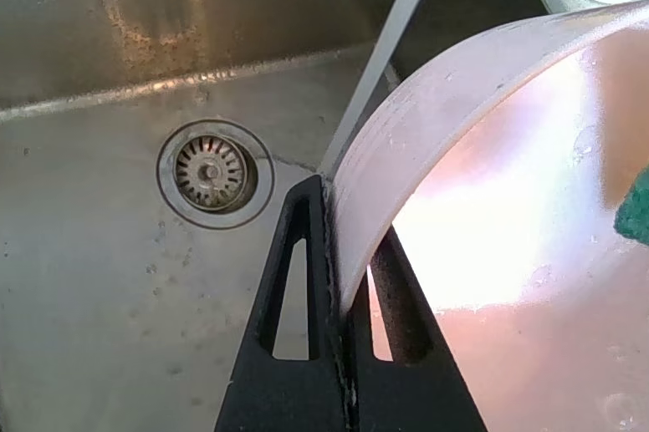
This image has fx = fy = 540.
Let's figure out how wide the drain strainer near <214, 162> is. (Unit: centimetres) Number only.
11.5
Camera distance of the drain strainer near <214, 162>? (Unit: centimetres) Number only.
54.6
